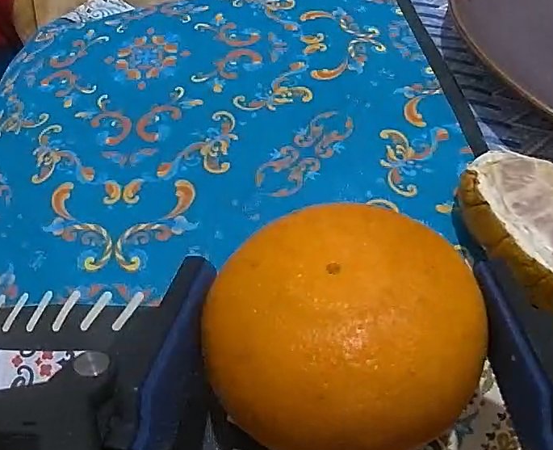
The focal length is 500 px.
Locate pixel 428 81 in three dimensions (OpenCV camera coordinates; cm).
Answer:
(6.4, -6.0, 19.6)

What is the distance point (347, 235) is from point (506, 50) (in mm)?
145

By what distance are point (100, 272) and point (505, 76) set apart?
156 millimetres

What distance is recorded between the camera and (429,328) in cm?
8.6

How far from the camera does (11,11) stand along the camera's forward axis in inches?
17.40

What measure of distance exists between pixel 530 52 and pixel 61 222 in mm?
205

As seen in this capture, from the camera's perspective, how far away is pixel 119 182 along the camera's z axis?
0.171 meters

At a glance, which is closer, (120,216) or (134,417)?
(134,417)

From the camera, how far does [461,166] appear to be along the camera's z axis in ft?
0.546

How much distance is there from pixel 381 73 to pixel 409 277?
0.430ft

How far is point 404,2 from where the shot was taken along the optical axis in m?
0.235

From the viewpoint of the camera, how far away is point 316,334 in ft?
0.281

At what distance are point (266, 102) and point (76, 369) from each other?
0.460 feet

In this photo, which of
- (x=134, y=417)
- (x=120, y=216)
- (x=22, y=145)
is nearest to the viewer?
(x=134, y=417)

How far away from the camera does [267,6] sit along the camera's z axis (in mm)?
230

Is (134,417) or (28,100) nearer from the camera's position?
(134,417)

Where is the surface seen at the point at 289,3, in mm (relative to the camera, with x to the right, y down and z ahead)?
(5, -111, 233)

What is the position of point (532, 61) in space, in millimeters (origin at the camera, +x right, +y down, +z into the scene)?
(112, -69, 189)

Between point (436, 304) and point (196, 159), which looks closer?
point (436, 304)

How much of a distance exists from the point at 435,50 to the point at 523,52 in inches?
1.62

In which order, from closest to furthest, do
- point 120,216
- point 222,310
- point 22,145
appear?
point 222,310, point 120,216, point 22,145

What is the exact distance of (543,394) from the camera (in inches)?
2.65

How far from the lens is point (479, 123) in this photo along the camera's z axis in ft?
0.585
